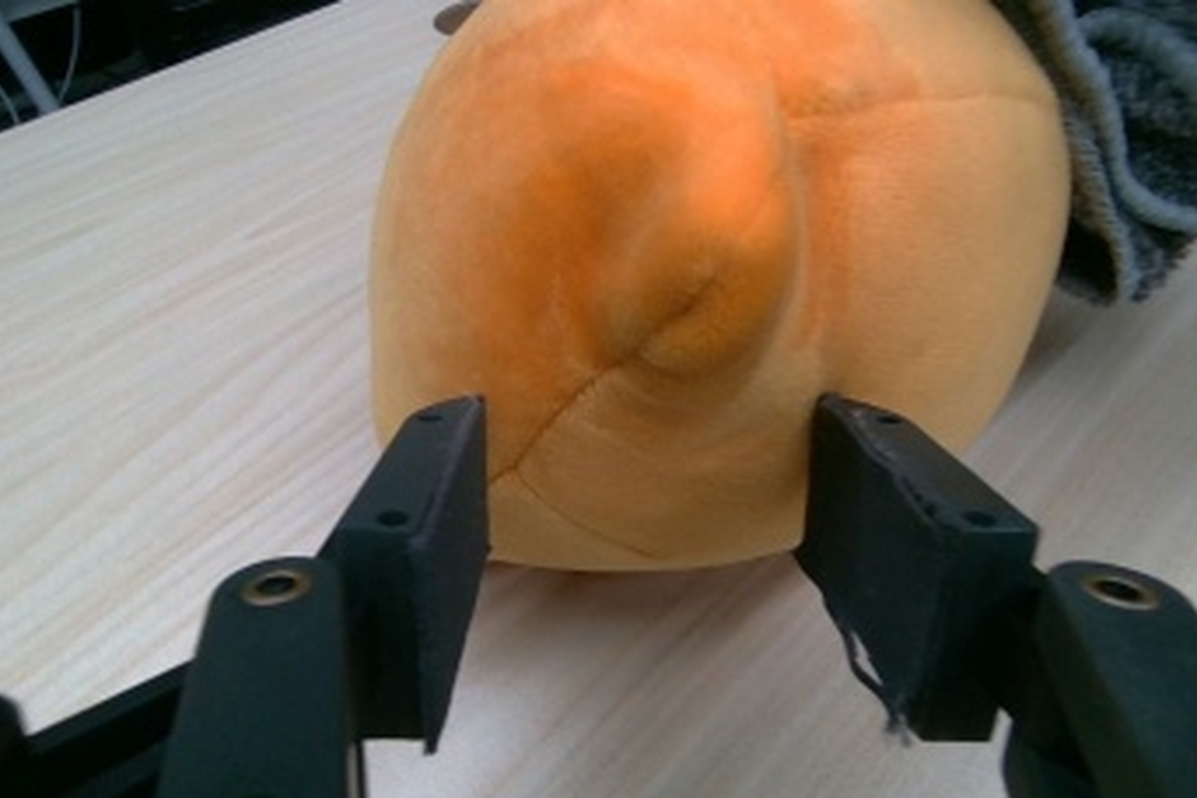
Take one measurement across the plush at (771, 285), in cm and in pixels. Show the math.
Physical span ~ 11.8 cm
Edges: (372, 285), (1048, 285)
Span in the image = 1048 - 372 = 676 px
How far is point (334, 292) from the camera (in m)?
0.24
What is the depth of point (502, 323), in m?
0.12
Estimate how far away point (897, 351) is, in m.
0.10
